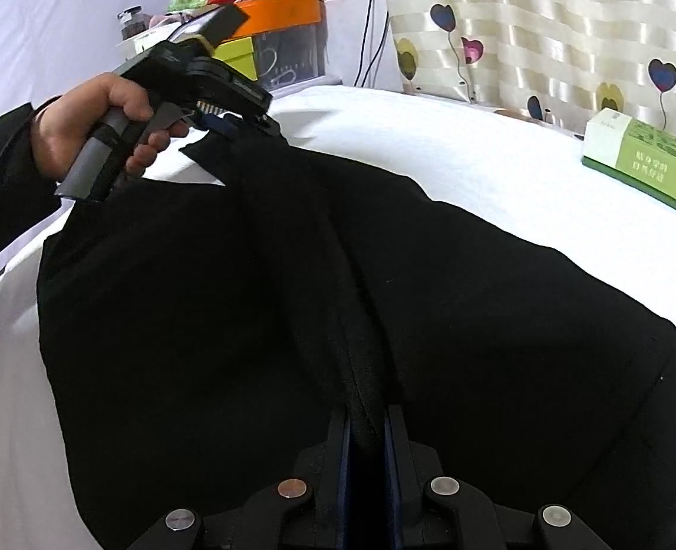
Input: Give the depth of the spot at pixel <593, 81> relative to the camera. (Unit: inches) Answer in JSON.
Output: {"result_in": 14.6}
Input: Please tell me whether the spot at pixel <128, 466> or the spot at pixel <317, 200> is farther from the camera. Answer in JSON.
Output: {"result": "spot at pixel <317, 200>"}
Input: How far does the spot at pixel <151, 197> lie from the point of view of this shot, in inches? Answer in JSON.
Output: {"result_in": 11.6}
Input: Guess how far the spot at pixel <245, 56> is from the lens. (Unit: inches) Answer in JSON.
Output: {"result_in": 23.7}
Input: Say how far the spot at pixel <593, 81> is from the spot at pixel <128, 466>. (Unit: inches) Answer in JSON.
Output: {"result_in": 24.7}
Input: Tell me how far into the scene the spot at pixel <125, 243> sits, measured from the camera. (Unit: inches) Answer in JSON.
Output: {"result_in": 9.4}
Input: From this vantage point, how far off is the spot at pixel <498, 422>, in inches? Answer in JSON.
Output: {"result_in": 4.4}
